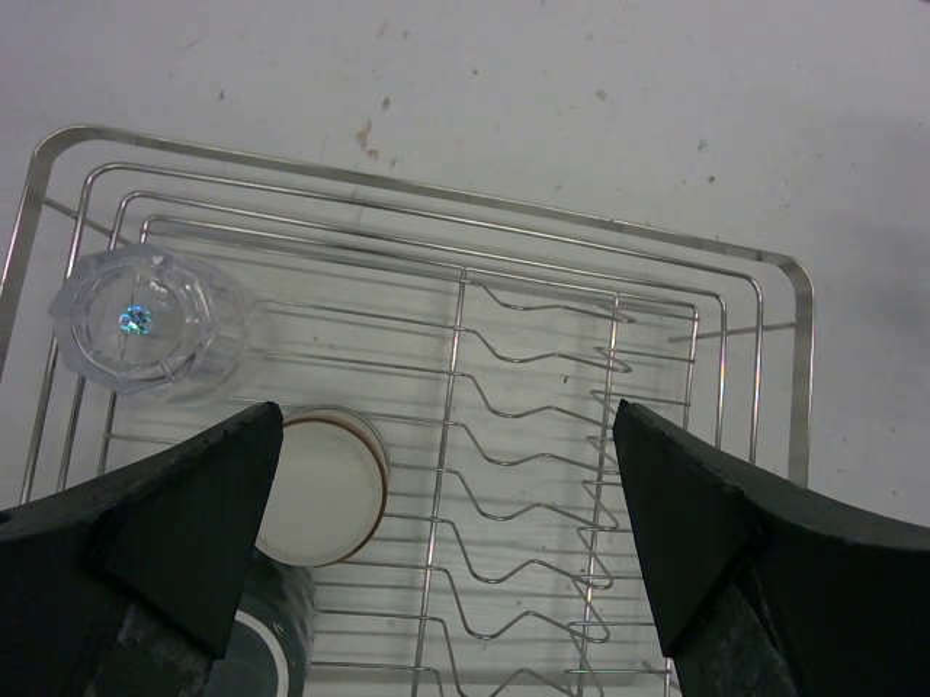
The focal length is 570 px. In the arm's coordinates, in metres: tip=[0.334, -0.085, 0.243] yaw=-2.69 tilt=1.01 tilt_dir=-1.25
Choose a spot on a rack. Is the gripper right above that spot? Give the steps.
Rack: at (486, 325)
Going straight down, the gripper lands at: (383, 441)
Offset right in the picture ≈ 0.069 m
Offset up in the picture ≈ 0.080 m
Picture right, in the arm's axes = (cos(yaw), sin(yaw)) = (cos(-2.69), sin(-2.69)) = (-0.900, -0.436)
Picture up, in the arm's axes = (-sin(yaw), cos(yaw)) = (0.436, -0.900)
Move = offset right · picture right + offset up · picture up = 0.069 · (-0.900, -0.436) + 0.080 · (0.436, -0.900) = (-0.027, -0.102) m
New position = tip + move = (0.334, -0.085) + (-0.027, -0.102) = (0.307, -0.187) m
Length of the move = √((-0.027)² + (-0.102)²) = 0.106 m
Lined up (within 0.02 m)? 0.106 ≥ 0.02, so no
